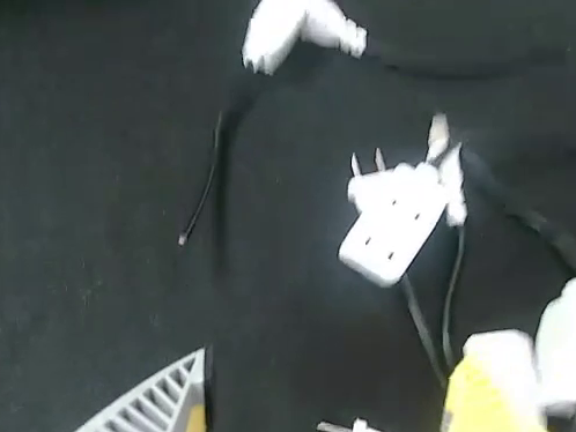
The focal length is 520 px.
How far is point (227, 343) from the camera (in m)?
0.24
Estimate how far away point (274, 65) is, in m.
0.31
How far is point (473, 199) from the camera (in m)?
0.27
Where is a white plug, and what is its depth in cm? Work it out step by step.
Location: (280, 22)
Opposite edges: (245, 37), (366, 37)
Span in pixels = 366 - 245 = 121 px
True span ≈ 7.1 cm
Distance from the camera = focal length × true span / span in pixels = 520 × 7.1 / 121 = 30.5 cm
